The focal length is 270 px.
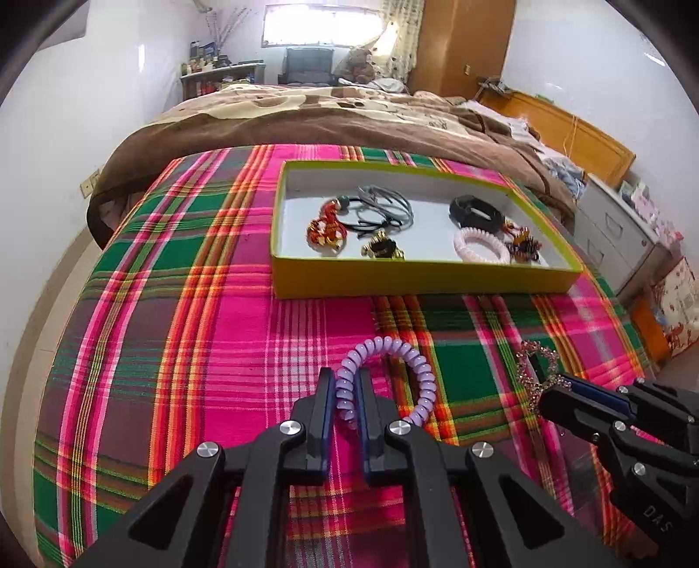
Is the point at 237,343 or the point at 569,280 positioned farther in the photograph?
the point at 569,280

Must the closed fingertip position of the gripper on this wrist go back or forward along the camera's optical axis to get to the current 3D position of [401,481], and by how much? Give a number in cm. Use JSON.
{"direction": "back", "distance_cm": 6.4}

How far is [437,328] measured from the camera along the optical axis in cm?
16.5

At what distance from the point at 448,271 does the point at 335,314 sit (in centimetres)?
7.6

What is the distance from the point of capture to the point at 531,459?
0.11 meters

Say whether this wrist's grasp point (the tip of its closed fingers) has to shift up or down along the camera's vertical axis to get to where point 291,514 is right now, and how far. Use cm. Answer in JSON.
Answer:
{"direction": "down", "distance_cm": 5.7}

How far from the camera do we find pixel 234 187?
0.25 metres

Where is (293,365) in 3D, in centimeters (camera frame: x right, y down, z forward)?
(-2.8, 3.1, 13.8)

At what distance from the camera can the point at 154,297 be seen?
15.1cm

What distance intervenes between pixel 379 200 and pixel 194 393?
9.20 inches

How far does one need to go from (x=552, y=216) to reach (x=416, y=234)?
320mm

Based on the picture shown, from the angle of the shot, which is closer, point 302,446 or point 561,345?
point 302,446

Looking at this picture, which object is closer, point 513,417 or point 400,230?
point 513,417

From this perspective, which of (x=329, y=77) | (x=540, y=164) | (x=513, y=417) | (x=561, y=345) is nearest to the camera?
(x=513, y=417)

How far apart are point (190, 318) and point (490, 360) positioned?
19.1cm

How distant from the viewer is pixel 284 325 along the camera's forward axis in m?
0.15

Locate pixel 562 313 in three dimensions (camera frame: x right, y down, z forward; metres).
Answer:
(0.201, 0.007, 0.190)

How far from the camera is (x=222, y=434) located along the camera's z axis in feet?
0.36

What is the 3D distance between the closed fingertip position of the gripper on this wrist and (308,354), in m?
0.03

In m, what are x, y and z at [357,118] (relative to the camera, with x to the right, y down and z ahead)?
(0.035, -0.605, 0.712)

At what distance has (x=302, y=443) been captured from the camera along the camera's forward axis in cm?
7.7

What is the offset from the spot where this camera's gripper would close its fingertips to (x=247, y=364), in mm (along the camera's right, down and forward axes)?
(-53, -3, 4)

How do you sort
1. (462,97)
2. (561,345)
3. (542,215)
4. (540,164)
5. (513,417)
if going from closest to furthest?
(513,417) → (561,345) → (542,215) → (540,164) → (462,97)

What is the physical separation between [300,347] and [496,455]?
0.11 metres

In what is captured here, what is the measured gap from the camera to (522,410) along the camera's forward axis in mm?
132

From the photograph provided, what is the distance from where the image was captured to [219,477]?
0.194 feet

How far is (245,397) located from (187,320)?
0.210 feet
